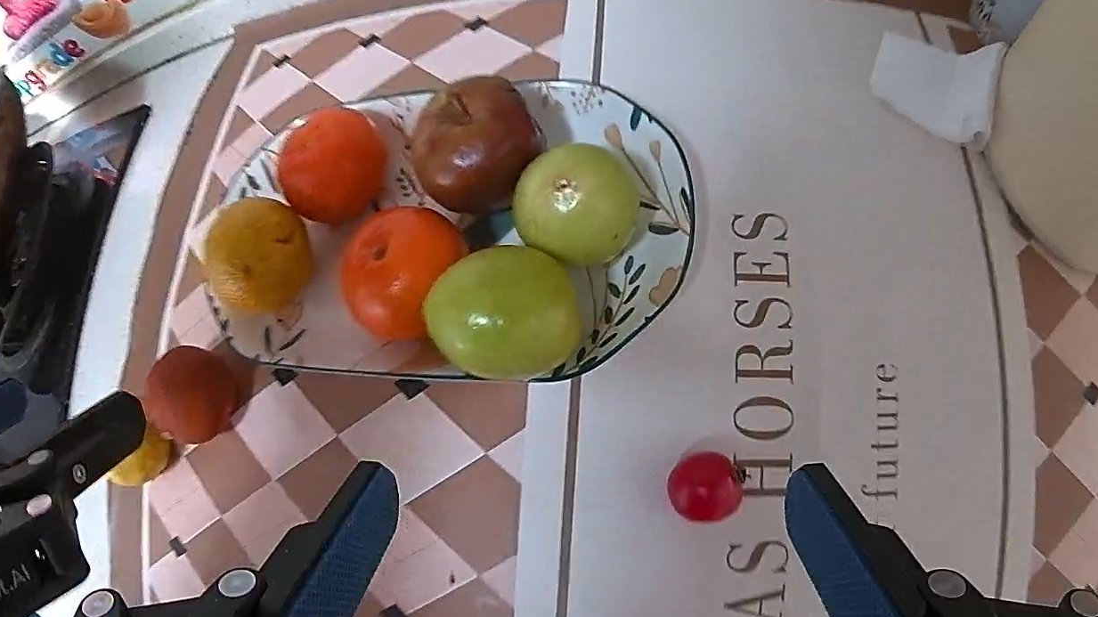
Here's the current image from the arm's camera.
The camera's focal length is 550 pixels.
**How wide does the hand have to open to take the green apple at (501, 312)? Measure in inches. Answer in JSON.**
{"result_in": 2.4}

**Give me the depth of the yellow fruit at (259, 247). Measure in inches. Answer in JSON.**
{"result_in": 9.1}

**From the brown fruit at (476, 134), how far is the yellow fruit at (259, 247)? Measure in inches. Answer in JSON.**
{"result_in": 4.7}

